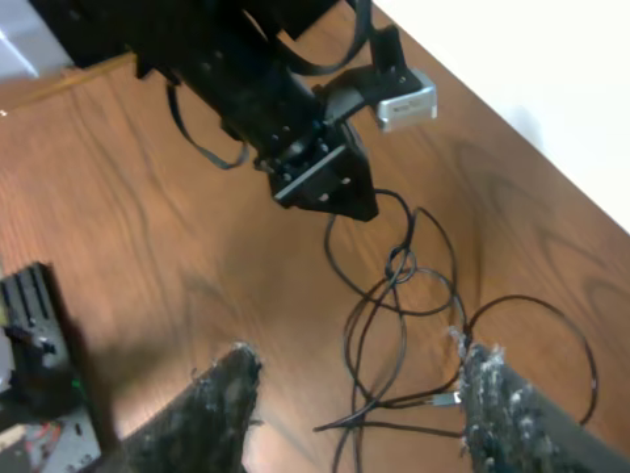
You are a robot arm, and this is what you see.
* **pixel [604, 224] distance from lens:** 59.1 centimetres.
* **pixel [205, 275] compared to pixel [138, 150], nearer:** Pixel [205, 275].
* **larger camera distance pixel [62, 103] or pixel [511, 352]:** Pixel [62, 103].
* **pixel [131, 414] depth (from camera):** 55.2 centimetres.
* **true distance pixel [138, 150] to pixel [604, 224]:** 75.6 centimetres.
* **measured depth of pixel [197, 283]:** 62.5 centimetres.
